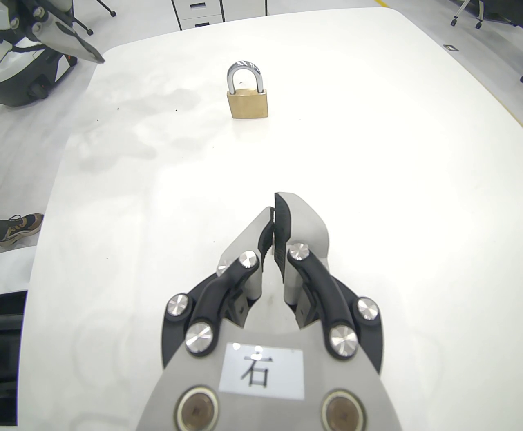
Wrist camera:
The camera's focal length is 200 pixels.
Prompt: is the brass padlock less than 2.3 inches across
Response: Yes

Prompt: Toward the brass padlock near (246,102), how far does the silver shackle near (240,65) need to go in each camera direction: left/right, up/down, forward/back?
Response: 0.1 inches right, then 0.8 inches down, then 1.4 inches forward

